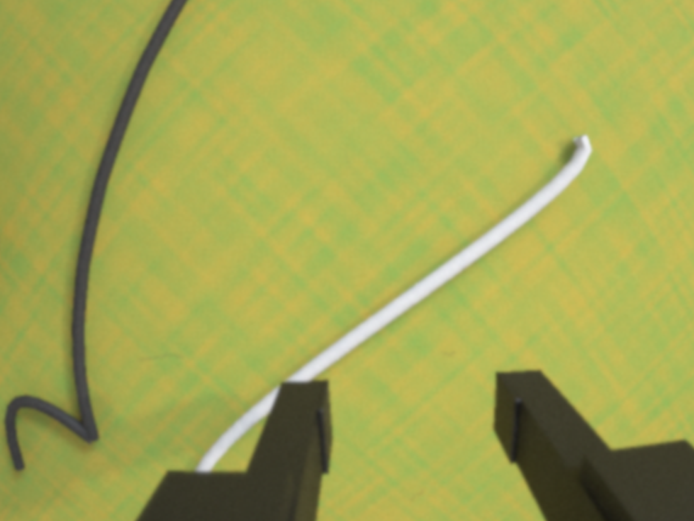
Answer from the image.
### In your own frame, how far and which ways do you need to move to touch pixel (257, 197)?
Travel 0.048 metres to the left, 0.051 metres up and 0.050 metres forward.

### Is pixel (128, 245) at a distance of less than 0.07 metres from the tips of the gripper fingers? Answer yes or no.
No

